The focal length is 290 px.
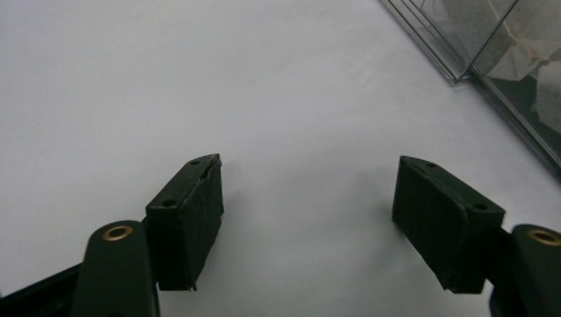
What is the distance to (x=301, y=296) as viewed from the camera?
0.308 feet

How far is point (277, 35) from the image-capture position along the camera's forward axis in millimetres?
159

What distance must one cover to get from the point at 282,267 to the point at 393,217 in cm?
4.4

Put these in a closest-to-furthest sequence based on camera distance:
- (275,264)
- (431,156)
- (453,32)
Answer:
1. (275,264)
2. (431,156)
3. (453,32)

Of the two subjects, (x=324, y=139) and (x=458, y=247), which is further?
(x=324, y=139)

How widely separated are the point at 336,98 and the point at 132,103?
0.317 ft

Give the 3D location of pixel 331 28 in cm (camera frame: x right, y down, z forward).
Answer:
(2.9, -7.4, 16.1)

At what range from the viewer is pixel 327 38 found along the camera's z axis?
0.157m

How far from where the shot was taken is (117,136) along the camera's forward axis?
12.6cm

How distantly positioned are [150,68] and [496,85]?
166 millimetres

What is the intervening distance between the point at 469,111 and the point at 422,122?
0.078 ft

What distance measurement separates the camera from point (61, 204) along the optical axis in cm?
11.1

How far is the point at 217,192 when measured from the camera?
89 mm

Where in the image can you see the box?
(463, 60)

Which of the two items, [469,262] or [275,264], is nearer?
[469,262]

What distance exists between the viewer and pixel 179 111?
0.436 ft

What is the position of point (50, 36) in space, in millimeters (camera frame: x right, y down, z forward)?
(-129, -69, 160)

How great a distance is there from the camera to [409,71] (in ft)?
0.472
